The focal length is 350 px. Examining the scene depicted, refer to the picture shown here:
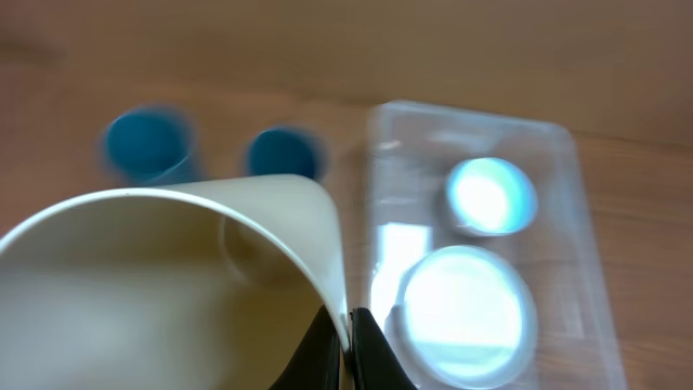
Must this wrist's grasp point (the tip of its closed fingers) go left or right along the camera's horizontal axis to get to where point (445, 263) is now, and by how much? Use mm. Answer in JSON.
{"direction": "right", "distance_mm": 143}

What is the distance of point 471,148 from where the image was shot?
0.541m

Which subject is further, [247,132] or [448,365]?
[247,132]

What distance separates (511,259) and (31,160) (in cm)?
73.5

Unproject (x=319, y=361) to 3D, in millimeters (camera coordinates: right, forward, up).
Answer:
(-5, 64, -30)

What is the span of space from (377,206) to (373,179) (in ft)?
0.156

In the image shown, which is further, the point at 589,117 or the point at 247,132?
the point at 589,117

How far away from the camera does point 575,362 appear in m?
0.504

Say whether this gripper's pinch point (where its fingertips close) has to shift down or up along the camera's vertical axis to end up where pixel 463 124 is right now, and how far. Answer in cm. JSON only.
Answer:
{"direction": "up", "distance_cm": 13.4}

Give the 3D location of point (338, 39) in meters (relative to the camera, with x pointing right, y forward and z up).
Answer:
(-0.014, 0.509, 0.227)

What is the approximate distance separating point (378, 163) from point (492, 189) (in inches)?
7.09

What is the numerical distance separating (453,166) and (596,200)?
27.4cm

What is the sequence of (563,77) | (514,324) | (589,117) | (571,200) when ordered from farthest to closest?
(589,117)
(563,77)
(514,324)
(571,200)

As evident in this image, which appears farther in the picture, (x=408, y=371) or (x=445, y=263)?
(x=445, y=263)

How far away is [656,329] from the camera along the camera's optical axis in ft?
1.781

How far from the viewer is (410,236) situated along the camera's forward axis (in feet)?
1.775

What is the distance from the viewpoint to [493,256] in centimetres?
51.0

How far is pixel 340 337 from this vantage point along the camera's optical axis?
7.1 centimetres

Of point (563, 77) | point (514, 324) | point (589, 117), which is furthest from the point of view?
point (589, 117)

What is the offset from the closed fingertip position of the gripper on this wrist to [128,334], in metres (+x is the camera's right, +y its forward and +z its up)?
(-0.073, 0.022, -0.013)

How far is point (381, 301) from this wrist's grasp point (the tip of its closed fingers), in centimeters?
42.1

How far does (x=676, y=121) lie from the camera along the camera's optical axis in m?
0.629

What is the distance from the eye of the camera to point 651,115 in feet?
2.019

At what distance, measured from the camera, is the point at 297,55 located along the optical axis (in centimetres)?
54.6

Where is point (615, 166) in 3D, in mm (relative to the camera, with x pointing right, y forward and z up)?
(507, 659, 56)

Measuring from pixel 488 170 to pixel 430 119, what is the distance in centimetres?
13.3

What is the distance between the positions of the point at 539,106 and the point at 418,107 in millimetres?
284
